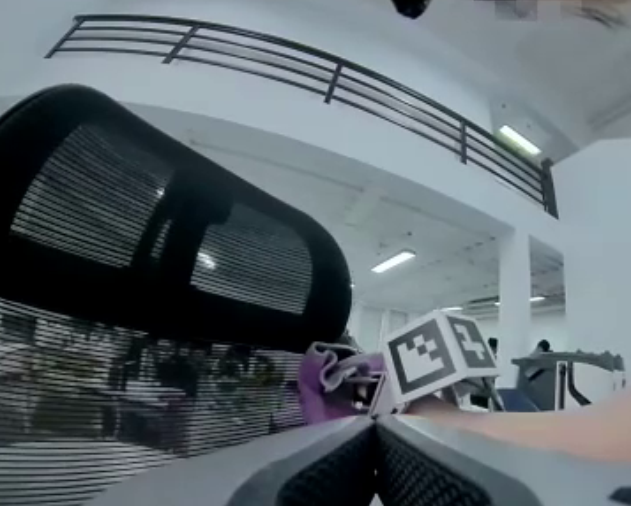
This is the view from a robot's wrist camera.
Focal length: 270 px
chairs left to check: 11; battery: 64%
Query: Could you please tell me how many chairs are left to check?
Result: 11 chairs
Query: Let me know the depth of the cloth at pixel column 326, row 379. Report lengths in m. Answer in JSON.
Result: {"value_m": 0.27}
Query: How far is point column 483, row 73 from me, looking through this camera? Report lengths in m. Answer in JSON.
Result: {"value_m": 2.66}
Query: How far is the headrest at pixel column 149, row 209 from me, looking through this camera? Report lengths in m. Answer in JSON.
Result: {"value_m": 0.19}
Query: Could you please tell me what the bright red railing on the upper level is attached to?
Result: The railing is black, not red; it's on the white balcony edge.
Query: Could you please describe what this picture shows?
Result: A gripper's view of a black mesh office chair, with a purple and grey item and a cube bearing black-and-white markers nearby, in a white room with a railed upper level.
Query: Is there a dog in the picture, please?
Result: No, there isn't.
